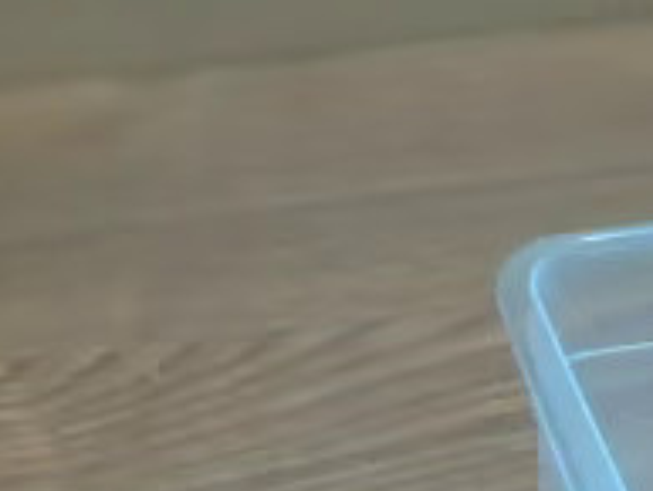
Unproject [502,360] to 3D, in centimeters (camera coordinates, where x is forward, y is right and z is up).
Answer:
(38.2, 5.9, -3.9)

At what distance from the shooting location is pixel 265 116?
1.807ft

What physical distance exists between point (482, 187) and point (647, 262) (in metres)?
0.220

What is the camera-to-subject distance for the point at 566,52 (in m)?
0.593

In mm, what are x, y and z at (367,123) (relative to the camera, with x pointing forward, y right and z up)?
(540, 19, 60)

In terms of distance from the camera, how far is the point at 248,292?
0.426 metres

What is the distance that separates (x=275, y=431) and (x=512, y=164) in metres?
0.194

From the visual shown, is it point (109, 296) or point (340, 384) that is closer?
point (340, 384)

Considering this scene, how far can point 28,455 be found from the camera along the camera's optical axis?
0.356 m

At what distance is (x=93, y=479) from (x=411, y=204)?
0.190m

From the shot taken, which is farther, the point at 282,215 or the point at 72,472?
the point at 282,215

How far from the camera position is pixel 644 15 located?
2.051 ft

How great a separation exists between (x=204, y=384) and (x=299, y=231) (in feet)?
0.329

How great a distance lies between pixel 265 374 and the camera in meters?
0.384

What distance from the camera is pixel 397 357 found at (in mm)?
386

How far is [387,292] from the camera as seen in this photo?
420mm

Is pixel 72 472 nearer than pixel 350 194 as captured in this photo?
Yes

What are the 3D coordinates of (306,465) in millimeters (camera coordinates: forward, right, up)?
(346, -7, -68)

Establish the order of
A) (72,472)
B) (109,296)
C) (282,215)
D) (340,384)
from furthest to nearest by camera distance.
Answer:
(282,215) > (109,296) > (340,384) > (72,472)

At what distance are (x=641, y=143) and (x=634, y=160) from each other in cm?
1.8

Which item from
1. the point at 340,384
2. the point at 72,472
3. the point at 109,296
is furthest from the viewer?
the point at 109,296

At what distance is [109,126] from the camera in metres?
0.555

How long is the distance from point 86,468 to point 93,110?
0.269m
